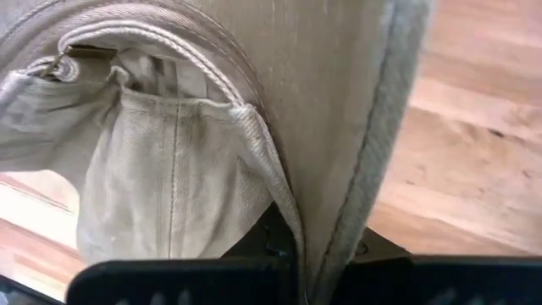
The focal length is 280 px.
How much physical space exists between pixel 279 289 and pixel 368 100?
0.046 m

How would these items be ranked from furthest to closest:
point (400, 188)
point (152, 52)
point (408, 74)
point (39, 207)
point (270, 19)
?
1. point (39, 207)
2. point (400, 188)
3. point (152, 52)
4. point (270, 19)
5. point (408, 74)

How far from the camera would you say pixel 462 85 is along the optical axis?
0.374 feet

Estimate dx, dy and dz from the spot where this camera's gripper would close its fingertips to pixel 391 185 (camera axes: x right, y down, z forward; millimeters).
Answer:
(50, -2, 34)

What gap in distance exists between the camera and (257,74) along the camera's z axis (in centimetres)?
9.8

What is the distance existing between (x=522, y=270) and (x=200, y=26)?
10.9cm

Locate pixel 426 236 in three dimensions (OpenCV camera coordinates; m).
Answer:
(0.084, 0.046, 0.152)

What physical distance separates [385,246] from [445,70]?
8.8 cm

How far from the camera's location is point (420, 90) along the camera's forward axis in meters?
0.119

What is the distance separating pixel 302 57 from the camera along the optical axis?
8.4 cm

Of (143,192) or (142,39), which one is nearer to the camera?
(142,39)

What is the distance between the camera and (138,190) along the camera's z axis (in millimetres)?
150

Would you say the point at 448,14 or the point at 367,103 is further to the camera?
the point at 448,14

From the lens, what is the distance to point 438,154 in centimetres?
13.0

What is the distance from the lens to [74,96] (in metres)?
0.122

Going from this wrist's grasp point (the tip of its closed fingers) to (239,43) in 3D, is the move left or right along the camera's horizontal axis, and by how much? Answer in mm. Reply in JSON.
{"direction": "left", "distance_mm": 24}

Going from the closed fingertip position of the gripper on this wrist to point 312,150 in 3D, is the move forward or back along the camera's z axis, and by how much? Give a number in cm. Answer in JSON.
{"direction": "back", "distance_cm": 2.6}

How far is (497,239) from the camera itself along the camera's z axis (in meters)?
0.143

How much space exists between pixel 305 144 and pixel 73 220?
8.29 inches

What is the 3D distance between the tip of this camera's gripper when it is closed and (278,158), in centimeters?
2.5

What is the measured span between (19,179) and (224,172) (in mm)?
177

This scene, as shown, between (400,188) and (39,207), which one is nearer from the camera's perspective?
(400,188)

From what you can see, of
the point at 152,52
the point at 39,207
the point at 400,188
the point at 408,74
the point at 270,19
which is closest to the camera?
the point at 408,74

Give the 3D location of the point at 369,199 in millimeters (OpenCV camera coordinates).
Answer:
(23, 11, 68)

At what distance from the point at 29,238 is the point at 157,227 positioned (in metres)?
0.171

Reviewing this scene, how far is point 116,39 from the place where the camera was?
10.9cm

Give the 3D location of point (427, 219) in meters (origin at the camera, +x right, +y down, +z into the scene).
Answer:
(0.082, 0.035, 0.147)
